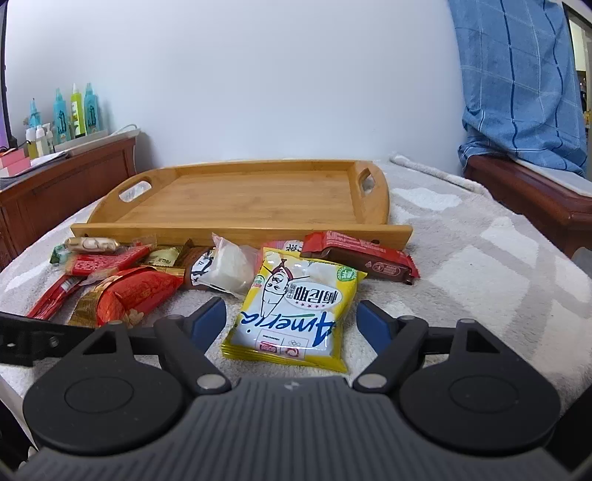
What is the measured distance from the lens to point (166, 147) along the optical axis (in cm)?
76.7

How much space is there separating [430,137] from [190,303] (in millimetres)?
726

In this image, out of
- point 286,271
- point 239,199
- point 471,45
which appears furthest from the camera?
point 471,45

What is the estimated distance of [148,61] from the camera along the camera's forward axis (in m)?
0.639

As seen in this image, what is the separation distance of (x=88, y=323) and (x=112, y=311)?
2.4 cm

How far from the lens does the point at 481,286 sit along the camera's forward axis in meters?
0.194

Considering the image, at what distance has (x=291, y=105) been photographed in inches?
26.69

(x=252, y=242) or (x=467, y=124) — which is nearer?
(x=252, y=242)

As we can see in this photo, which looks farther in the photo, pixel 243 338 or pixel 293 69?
pixel 293 69

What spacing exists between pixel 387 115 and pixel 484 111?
0.266 meters

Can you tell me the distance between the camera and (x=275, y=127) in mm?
709

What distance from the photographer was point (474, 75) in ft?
1.613

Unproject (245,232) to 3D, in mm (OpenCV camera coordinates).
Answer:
(-40, -3, 235)

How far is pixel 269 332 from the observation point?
0.509ft

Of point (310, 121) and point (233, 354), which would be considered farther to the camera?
point (310, 121)

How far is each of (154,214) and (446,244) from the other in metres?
0.342

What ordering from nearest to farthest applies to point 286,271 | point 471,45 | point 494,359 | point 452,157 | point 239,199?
1. point 494,359
2. point 286,271
3. point 239,199
4. point 471,45
5. point 452,157

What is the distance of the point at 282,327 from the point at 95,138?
2.343 ft

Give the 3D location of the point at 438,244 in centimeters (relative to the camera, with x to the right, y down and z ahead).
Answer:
(14.4, 0.9, 24.7)

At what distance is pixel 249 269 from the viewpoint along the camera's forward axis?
0.205 meters

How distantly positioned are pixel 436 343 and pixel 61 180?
684 millimetres

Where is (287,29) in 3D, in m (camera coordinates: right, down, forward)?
(-0.013, -0.539, 0.577)

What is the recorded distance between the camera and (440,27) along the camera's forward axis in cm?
50.3
